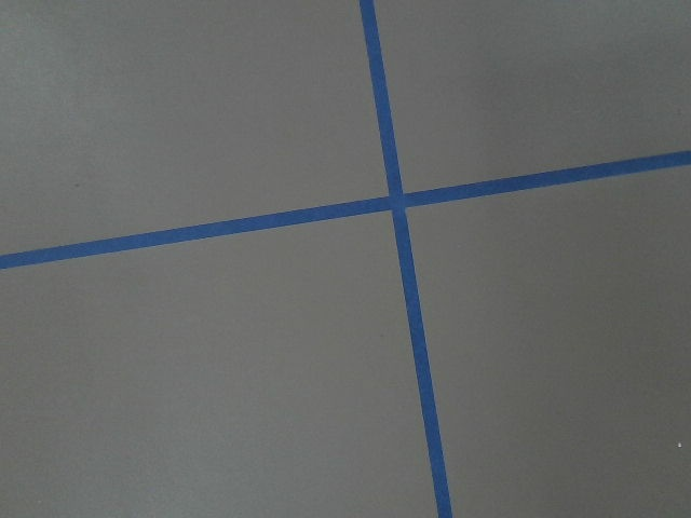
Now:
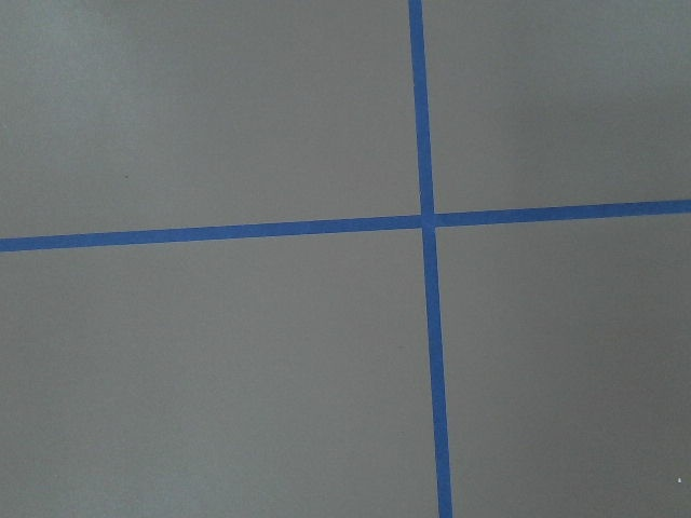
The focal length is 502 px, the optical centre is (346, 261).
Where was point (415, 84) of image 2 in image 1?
[370, 58]
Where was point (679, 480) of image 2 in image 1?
[679, 445]
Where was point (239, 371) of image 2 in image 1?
[215, 377]
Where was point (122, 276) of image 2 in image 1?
[83, 290]
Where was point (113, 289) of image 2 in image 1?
[76, 305]
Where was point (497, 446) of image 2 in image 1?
[489, 428]
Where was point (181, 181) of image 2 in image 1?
[135, 185]
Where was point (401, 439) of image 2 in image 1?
[390, 431]
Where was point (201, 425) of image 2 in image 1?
[182, 436]
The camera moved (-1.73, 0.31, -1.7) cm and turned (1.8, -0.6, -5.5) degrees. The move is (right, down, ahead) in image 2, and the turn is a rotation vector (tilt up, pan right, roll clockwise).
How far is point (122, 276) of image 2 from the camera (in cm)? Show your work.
In image 1: (83, 290)
Lens distortion: small
With the camera's turn undone = (83, 290) rotated by (-1.8, 0.6, 5.5) degrees = (87, 281)
Shift in x = 87 - 122 = -35 px
Pixels from centre = 87 - 346 = -259 px
Depth = (focal length × move right - pixels from centre × move ahead) / shift = (502 × (-1.73) - (-259) × (-1.7)) / (-35) = (-868.46 - 440.3) / (-35) = -1308.76 / (-35) = 37.4 cm
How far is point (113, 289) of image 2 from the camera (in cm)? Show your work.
In image 1: (76, 305)
Lens distortion: small
With the camera's turn undone = (76, 305) rotated by (-1.8, 0.6, 5.5) degrees = (78, 295)
Shift in x = 78 - 113 = -35 px
Pixels from centre = 78 - 346 = -268 px
Depth = (focal length × move right - pixels from centre × move ahead) / shift = (502 × (-1.73) - (-268) × (-1.7)) / (-35) = (-868.46 - 455.6) / (-35) = -1324.06 / (-35) = 37.8 cm
